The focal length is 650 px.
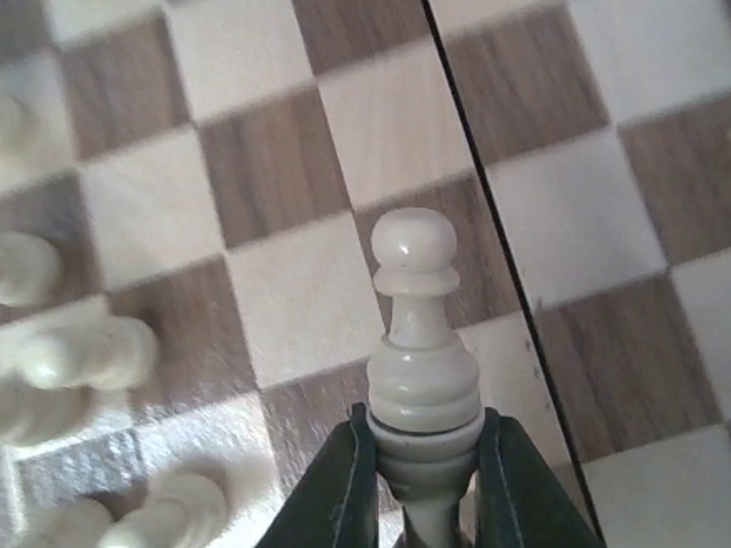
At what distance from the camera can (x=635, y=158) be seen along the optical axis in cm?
12.7

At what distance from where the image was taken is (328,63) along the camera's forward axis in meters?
0.14

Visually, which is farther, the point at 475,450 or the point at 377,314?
the point at 377,314

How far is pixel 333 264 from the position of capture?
139mm

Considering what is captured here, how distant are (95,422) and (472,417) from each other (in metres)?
0.10

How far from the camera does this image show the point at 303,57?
0.14m

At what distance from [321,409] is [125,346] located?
4.3 cm

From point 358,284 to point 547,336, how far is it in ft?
0.13

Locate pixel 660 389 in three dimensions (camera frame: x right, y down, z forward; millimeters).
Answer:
(57, 22, 124)

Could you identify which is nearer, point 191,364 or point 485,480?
point 485,480

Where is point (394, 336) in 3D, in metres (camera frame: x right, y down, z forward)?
(0.004, 0.008, 0.087)

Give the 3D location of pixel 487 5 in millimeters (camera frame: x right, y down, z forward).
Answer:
(26, -58, 135)

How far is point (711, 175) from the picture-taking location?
4.88 inches

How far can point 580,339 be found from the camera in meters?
0.13

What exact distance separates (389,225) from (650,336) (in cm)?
7.0

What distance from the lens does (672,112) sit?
0.414ft

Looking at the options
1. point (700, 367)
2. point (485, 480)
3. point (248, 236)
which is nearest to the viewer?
point (485, 480)

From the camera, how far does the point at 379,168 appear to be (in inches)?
5.43

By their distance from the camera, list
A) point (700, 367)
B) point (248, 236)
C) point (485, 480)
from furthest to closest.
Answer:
1. point (248, 236)
2. point (700, 367)
3. point (485, 480)

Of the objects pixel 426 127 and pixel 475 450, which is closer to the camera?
pixel 475 450

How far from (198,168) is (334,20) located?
0.04m

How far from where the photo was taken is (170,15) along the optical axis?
0.15 meters

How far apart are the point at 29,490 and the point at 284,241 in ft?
0.26
